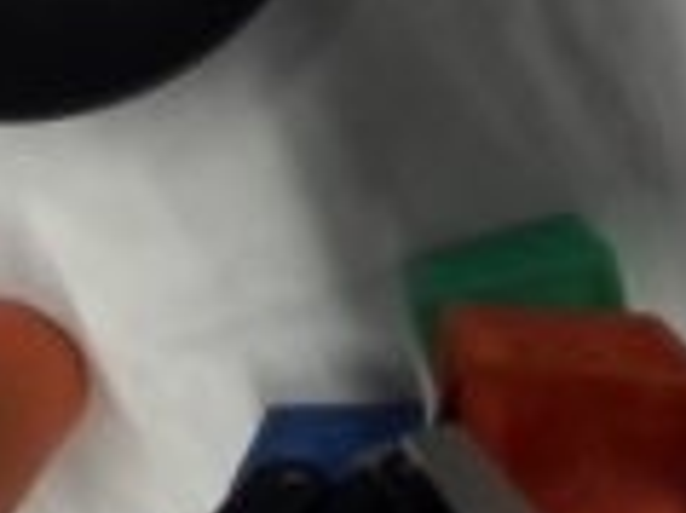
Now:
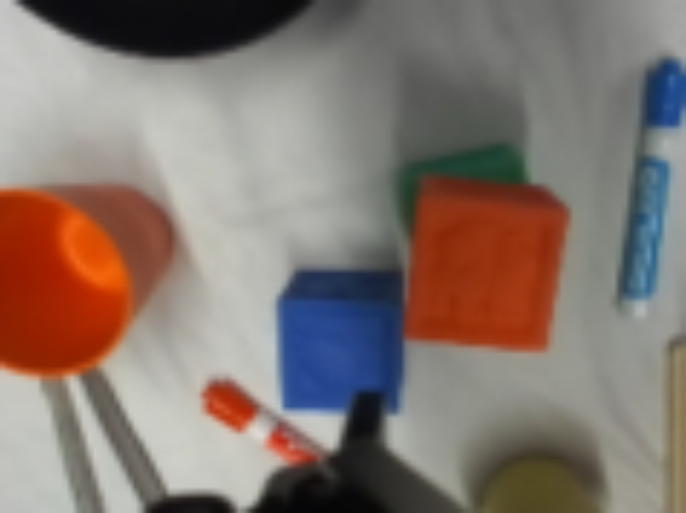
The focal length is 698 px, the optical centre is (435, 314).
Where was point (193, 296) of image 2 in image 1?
[121, 451]
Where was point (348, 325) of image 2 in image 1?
out of view
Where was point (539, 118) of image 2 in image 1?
[621, 176]
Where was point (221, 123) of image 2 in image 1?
[144, 206]
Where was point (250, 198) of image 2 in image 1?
[194, 311]
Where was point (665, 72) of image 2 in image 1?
out of view
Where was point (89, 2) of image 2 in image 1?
out of view
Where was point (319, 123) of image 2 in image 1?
[290, 199]
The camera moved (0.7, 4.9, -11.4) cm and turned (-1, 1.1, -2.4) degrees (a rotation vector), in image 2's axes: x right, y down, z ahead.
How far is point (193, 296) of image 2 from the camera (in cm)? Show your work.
Match in image 1: (121, 451)
Lens distortion: small
Without the rotation = (121, 451) rotated by (1, -1.1, 2.4) degrees = (100, 426)
Parallax in y = 426 - 296 = 130 px
Pixels from centre = 426 - 314 = 112 px
Depth = (focal length · move down - pixels from centre · move ahead) / parallax = (698 · 4.9 - 112 · (-11.4)) / 130 = (3420.2 - (-1276.8)) / 130 = 4697 / 130 = 36.1 cm
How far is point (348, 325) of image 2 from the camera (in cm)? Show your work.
Match in image 1: out of view, so can't triangulate
Depth ≈ 31.6 cm
